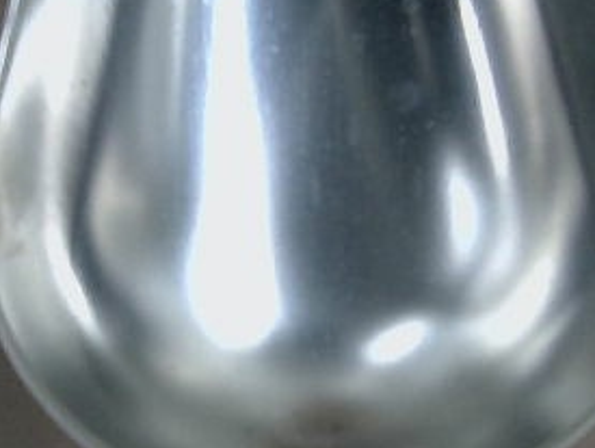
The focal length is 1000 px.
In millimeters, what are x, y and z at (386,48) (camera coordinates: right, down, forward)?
(13, -27, 156)

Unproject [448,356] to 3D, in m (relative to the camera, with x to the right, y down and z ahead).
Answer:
(0.022, 0.019, 0.147)

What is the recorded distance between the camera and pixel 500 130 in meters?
0.15

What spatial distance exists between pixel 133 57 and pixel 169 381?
0.166ft

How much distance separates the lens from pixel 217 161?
5.96 inches

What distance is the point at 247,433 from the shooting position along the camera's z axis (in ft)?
0.47

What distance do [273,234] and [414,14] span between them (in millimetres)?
41

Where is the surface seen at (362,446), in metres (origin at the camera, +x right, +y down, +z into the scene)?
(0.009, 0.032, 0.142)

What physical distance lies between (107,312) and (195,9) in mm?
49

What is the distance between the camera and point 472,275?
150 millimetres

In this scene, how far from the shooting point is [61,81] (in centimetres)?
15.7

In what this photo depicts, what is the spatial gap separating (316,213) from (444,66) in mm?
30

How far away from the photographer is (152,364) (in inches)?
5.77

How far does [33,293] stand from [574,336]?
0.269 ft

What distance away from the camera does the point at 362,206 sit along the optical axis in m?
0.15

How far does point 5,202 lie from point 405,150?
0.06m

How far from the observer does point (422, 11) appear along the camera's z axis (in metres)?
0.16

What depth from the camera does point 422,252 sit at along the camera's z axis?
0.15 metres
